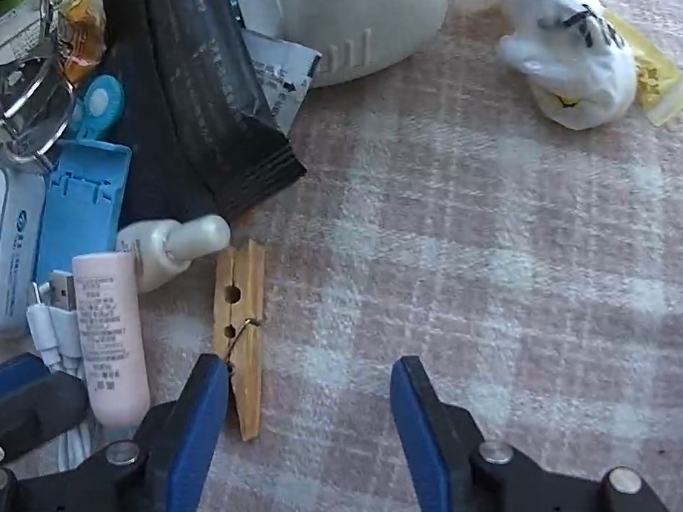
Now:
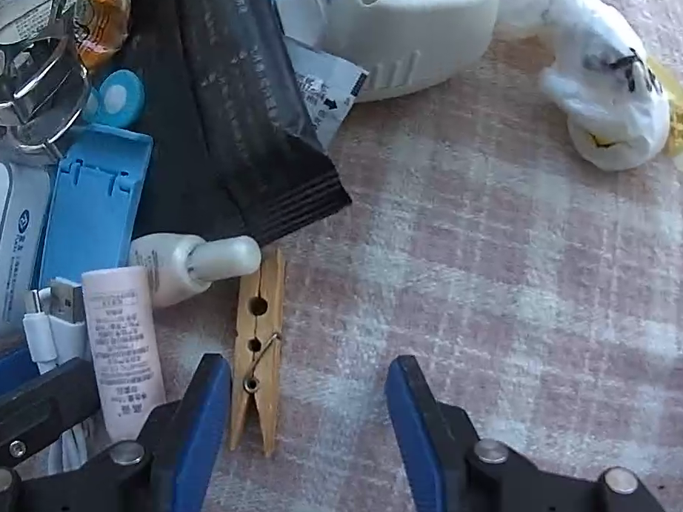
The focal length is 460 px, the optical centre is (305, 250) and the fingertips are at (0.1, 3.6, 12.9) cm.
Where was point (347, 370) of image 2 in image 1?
[324, 341]
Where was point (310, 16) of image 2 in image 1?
[268, 9]
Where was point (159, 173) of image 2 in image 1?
[138, 169]
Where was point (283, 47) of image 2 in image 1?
[240, 39]
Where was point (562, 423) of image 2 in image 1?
[547, 386]
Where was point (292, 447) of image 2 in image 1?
[275, 419]
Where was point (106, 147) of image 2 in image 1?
[90, 159]
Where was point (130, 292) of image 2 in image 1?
[108, 276]
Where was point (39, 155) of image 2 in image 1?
[32, 165]
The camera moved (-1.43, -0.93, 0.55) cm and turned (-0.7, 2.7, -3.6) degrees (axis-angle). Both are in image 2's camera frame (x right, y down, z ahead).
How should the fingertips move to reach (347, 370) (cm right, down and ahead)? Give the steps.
In image 1: (324, 341)
Lens distortion: small
Corrected for the turn = (324, 341) rotated by (0.7, -2.7, 3.6) degrees = (297, 335)
Parallax in x = 297 - 347 = -50 px
Pixels from centre = 297 - 305 = -8 px
Depth = (focal length · move right - pixels from centre · move ahead) / parallax = (460 · (-1.43) - (-8) · 0.55) / (-50) = (-657.8 - (-4.4)) / (-50) = -653.4 / (-50) = 13.1 cm
Right of the camera = (x - centre x) · depth / focal length = (347 - 305) · 13.1 / 460 = 1.2 cm
Down from the camera = (y - centre y) · depth / focal length = (370 - 250) · 13.1 / 460 = 3.4 cm
From the fingertips = (right, down, depth) - fingertips = (1.2, 3.4, 13.1) - (0.1, 3.6, 12.9) = (1.1, -0.2, 0.2) cm
If I closed now, would that point be between the fingertips? yes
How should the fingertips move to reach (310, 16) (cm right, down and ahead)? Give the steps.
In image 1: (268, 9)
Lens distortion: large, but it has little effect on this depth
Corrected for the turn = (268, 9) rotated by (0.7, -2.7, 3.6) degrees = (261, -2)
Parallax in x = 261 - 310 = -49 px
Pixels from centre = 261 - 305 = -44 px
Depth = (focal length · move right - pixels from centre · move ahead) / parallax = (460 · (-1.43) - (-44) · 0.55) / (-49) = (-657.8 - (-24.2)) / (-49) = -633.6 / (-49) = 12.9 cm
Right of the camera ≈ 0.1 cm
Down from the camera ≈ -7.2 cm
From the fingertips = (right, down, depth) - fingertips = (0.1, -7.2, 12.9) - (0.1, 3.6, 12.9) = (0.0, -10.8, 0.0) cm
If I closed now, would that point be between the fingertips? no
